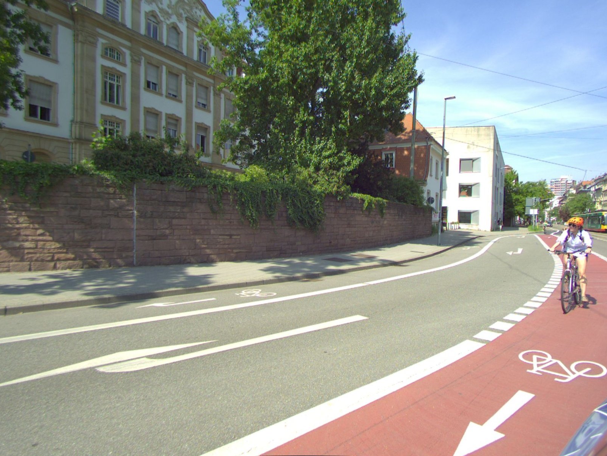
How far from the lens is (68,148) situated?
27.4m

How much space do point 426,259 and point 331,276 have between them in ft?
22.2

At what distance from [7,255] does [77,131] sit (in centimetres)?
2199

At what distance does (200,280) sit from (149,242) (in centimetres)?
265

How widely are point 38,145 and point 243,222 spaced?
21.8 m

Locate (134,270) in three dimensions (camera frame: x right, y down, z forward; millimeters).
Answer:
(-4378, 1056, 9792)

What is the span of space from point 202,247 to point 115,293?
13.9 feet

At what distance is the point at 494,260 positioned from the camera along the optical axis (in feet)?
49.5

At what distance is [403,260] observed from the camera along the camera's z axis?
1475cm

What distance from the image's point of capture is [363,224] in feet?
58.9

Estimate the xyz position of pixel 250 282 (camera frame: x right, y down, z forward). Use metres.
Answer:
(-1.29, 1.27, 9.13)

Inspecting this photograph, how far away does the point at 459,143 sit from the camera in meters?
51.8

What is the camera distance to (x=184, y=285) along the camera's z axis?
8.25 meters

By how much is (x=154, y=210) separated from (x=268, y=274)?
3.72 m

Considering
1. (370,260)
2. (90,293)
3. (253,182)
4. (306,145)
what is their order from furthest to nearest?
1. (306,145)
2. (370,260)
3. (253,182)
4. (90,293)

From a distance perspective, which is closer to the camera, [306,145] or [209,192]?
[209,192]

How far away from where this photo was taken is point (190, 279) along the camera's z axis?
8866 millimetres

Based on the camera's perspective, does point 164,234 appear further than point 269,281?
Yes

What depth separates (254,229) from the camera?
12.6 metres

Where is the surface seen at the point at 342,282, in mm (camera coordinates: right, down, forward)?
(1002, 1328, 9551)

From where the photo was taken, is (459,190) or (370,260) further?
(459,190)

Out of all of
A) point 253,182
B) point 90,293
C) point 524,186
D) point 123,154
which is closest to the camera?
point 90,293

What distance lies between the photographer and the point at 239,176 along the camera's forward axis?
14744 mm
